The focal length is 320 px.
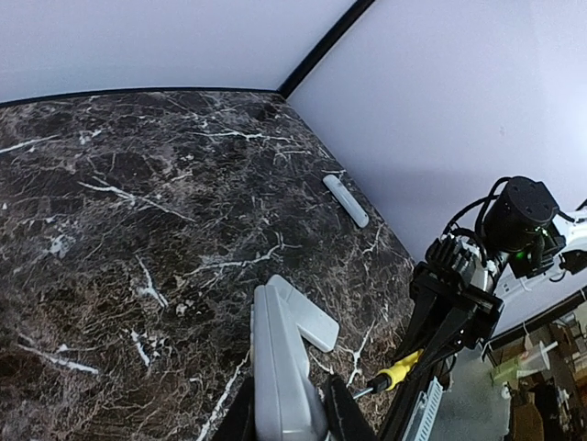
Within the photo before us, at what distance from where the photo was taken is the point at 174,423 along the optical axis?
0.852 feet

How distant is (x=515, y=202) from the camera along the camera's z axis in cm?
23.9

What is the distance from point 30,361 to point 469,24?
3.342 ft

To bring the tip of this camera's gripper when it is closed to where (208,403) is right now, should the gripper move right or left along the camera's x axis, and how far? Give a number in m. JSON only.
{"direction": "left", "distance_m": 0.085}

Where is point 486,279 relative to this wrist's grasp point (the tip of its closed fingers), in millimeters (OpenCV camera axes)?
(186, 0, 159)

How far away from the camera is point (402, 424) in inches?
17.12

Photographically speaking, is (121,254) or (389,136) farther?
(389,136)

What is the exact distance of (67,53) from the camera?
0.35m

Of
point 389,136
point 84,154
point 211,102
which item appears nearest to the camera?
point 84,154

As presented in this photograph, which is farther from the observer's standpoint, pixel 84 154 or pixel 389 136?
pixel 389 136

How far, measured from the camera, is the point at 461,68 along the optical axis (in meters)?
0.65

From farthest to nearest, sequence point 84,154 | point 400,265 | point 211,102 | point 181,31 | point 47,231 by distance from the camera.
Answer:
1. point 400,265
2. point 211,102
3. point 181,31
4. point 84,154
5. point 47,231

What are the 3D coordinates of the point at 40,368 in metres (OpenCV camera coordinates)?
(-0.227, 0.136, 0.208)

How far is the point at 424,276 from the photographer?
0.29 metres

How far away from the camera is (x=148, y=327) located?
0.998 feet

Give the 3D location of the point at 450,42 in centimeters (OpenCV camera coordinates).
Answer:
(42.2, -45.7, 63.9)

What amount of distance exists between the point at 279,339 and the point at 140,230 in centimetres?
31.7

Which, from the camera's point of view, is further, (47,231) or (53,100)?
(53,100)

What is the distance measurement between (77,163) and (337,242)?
18.80 inches

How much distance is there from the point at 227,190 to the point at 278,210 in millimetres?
103

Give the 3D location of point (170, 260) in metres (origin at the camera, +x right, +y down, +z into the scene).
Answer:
(-0.142, 0.047, 0.369)

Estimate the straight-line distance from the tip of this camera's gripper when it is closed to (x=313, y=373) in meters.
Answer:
0.35

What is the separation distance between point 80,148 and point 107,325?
24.6cm

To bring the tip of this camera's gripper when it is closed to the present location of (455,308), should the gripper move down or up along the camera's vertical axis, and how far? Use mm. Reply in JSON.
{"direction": "down", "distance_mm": 24}

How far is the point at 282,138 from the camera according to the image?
0.72 metres

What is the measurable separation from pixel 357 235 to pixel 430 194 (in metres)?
0.28

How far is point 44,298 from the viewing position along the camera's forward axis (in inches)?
9.65
